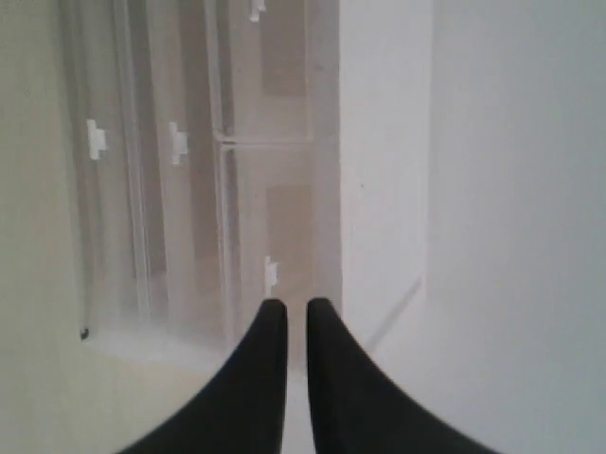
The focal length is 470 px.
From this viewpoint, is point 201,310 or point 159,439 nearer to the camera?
point 159,439

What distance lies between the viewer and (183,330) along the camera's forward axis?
38.9 centimetres

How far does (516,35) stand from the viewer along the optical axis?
45.7 cm

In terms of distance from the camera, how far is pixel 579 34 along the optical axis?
0.43m

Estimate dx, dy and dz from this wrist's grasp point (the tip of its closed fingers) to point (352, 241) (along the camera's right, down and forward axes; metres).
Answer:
(0.035, -0.009, 0.197)

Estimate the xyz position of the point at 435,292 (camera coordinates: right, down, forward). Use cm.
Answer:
(15.2, 9.6, 53.3)

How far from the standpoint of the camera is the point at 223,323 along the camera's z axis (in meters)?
0.37

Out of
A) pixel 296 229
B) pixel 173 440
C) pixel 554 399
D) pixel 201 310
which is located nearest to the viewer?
pixel 173 440

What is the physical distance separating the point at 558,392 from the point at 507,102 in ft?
0.99

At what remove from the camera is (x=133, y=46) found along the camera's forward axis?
0.37 meters

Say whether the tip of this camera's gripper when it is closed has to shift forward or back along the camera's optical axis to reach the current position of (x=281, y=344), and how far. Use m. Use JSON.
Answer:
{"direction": "back", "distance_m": 0.027}

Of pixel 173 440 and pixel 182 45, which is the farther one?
pixel 182 45

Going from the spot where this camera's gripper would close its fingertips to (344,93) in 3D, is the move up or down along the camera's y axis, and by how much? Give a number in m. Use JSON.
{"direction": "up", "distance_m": 0.103}

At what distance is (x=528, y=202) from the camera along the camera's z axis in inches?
18.67

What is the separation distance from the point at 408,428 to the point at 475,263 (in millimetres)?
476

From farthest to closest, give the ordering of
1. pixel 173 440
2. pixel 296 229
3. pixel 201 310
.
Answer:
pixel 201 310 > pixel 296 229 > pixel 173 440

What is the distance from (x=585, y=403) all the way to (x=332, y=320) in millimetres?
495

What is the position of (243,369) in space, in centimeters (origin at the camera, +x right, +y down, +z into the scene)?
(-1.0, 2.9, 8.3)

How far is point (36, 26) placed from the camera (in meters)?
0.36

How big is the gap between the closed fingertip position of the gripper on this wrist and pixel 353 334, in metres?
0.22

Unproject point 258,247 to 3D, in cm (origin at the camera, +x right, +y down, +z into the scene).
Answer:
(-3.1, 2.9, 34.3)

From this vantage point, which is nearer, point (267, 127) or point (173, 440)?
point (173, 440)

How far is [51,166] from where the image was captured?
14.97 inches

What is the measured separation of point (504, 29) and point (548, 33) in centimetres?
4.0

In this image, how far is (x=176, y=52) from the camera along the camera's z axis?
35.6 cm

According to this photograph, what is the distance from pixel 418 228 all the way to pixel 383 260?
0.415ft

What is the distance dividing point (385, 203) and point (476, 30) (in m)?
0.22
